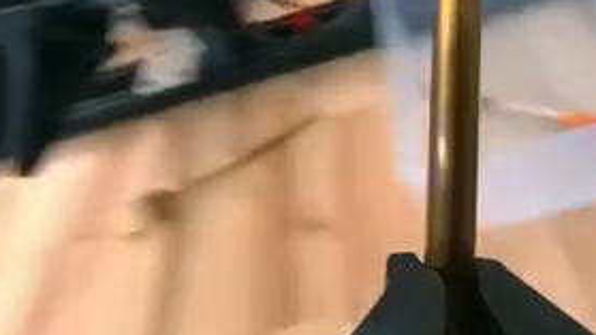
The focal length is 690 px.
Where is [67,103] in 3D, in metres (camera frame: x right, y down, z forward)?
(-0.113, -0.032, 0.362)

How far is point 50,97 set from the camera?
35.3 centimetres

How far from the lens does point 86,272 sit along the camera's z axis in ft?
1.73

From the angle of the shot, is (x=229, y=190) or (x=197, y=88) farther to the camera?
(x=197, y=88)

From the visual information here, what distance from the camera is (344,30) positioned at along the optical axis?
0.62 meters

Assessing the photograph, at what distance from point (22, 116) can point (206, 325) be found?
6.87 inches

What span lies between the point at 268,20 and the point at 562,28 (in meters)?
0.28

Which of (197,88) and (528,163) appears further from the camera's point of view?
(197,88)

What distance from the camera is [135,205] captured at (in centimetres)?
56.4

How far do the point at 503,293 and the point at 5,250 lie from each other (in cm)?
55.8

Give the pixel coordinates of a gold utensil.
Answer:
[447, 30]

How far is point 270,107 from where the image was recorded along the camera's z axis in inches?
23.73

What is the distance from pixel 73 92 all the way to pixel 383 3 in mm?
289

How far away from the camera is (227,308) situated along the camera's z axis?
45.0 cm

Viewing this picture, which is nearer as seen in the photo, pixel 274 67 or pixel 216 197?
pixel 216 197

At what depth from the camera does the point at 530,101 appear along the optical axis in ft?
1.60

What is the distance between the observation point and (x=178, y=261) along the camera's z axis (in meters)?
0.50

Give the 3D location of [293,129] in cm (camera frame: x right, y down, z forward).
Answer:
(-0.1, -3.1, 56.7)
